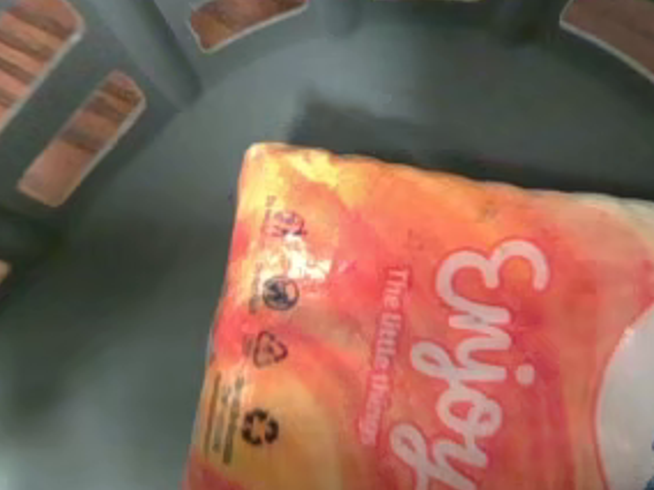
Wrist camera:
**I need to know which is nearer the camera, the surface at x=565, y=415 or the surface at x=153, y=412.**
surface at x=565, y=415

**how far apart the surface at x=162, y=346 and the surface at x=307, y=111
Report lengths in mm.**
43

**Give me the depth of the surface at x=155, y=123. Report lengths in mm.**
111

